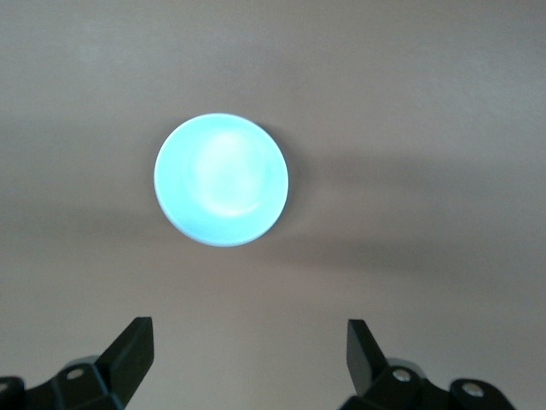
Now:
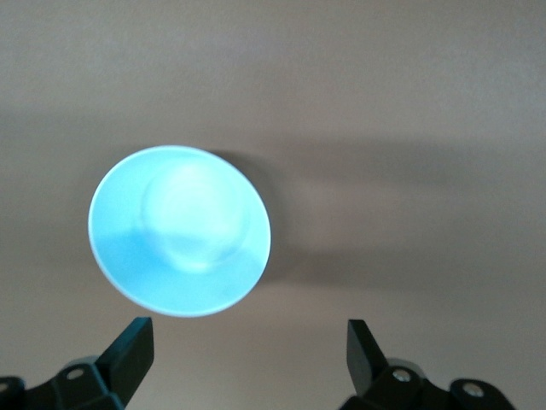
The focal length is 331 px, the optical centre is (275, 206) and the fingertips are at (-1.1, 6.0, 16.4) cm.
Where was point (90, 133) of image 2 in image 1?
[152, 107]
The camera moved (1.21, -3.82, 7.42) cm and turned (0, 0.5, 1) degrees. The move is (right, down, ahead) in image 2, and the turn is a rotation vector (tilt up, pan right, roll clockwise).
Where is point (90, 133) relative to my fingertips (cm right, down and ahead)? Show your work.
In image 1: (152, 107)
Lens distortion: small
Without the rotation = (152, 107) rotated by (0, -0.5, -1) degrees = (147, 109)
Disparity in x = 147 - 90 = 57 px
Pixels from centre = 147 - 275 = -128 px
Depth = (focal length * move right - pixels from centre * move ahead) / disparity = (331 * 1.21 - (-128) * 7.42) / 57 = (400.51 - (-949.76)) / 57 = 1350.27 / 57 = 23.7 cm
Right of the camera ~ -13.4 cm
Down from the camera ~ -5.3 cm
Offset = (right, down, depth) - fingertips = (-13.4, -5.3, 23.7) - (-1.1, 6.0, 16.4) = (-12.3, -11.3, 7.3) cm
Between the fingers? no
